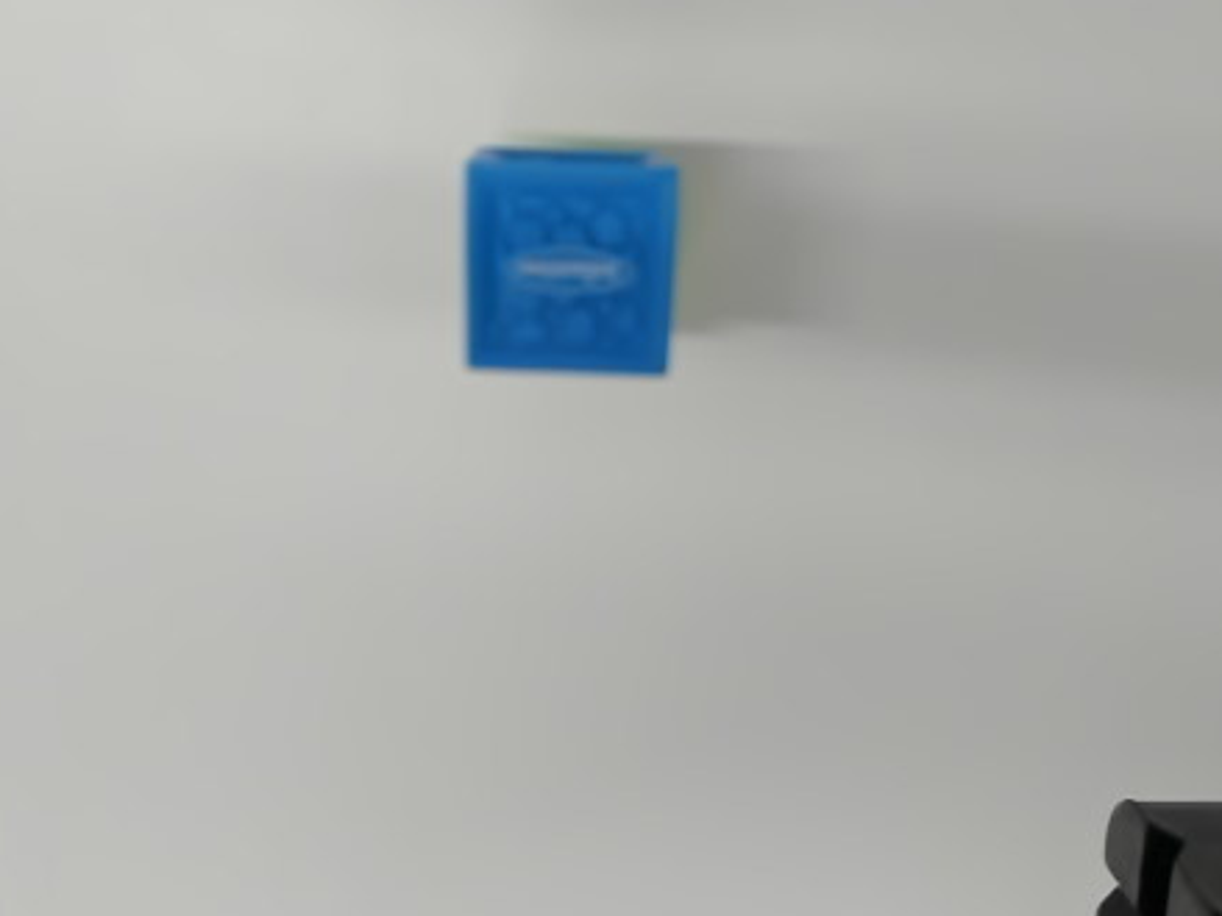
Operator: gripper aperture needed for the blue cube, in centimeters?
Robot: about 5.2 cm
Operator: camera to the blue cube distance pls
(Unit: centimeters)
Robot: about 35.7 cm
